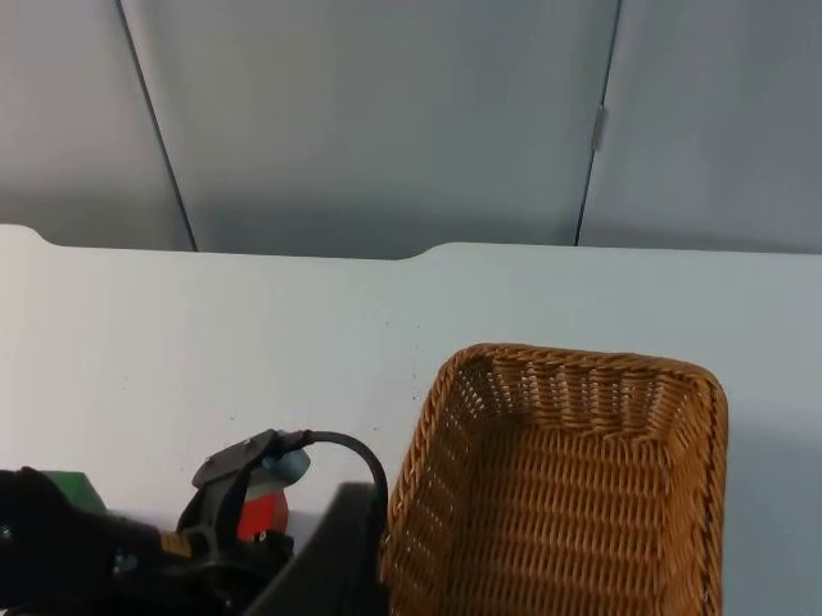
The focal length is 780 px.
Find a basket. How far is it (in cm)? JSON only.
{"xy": [560, 488], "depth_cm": 54.2}
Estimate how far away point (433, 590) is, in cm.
48.9
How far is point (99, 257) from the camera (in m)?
0.767
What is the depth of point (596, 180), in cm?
74.4
